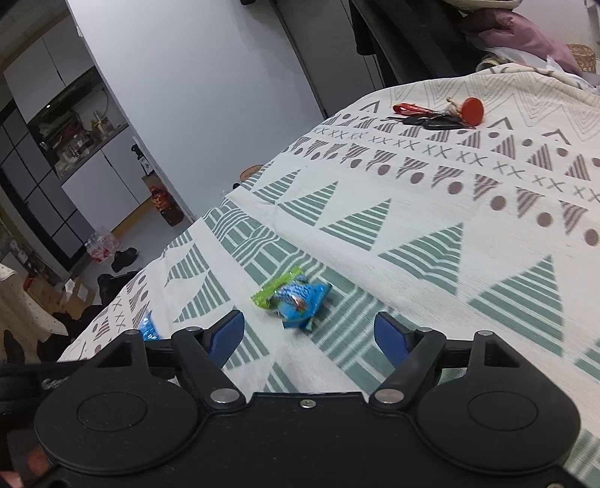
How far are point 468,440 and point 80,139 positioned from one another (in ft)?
9.387

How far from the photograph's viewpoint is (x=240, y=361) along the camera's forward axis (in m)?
0.210

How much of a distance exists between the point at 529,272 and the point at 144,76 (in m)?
1.405

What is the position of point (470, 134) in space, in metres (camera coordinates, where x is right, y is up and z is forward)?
(0.205, 0.143, 0.290)

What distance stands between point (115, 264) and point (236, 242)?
67.60 inches

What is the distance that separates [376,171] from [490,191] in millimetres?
137

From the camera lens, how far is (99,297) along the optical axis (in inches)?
58.08

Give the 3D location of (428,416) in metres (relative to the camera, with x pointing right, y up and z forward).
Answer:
(0.025, -0.035, 0.047)

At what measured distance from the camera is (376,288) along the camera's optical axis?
0.201 m

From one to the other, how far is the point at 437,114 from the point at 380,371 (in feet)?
1.157

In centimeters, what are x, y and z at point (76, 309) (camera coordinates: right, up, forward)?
(-143.6, -38.5, 125.7)

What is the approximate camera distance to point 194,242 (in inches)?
15.18

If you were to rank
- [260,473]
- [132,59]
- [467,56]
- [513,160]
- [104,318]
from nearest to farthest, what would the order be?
[260,473] < [513,160] < [104,318] < [467,56] < [132,59]

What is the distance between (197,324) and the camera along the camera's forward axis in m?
0.261

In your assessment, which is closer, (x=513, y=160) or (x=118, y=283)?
(x=513, y=160)

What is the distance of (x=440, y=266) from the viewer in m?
0.188

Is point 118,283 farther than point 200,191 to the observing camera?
No

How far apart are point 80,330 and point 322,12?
1.842 m

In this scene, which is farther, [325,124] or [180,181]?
[180,181]

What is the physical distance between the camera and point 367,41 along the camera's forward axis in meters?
0.630

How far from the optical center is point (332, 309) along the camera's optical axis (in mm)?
209

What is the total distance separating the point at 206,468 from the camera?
3.5cm

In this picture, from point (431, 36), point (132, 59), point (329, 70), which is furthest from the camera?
point (329, 70)
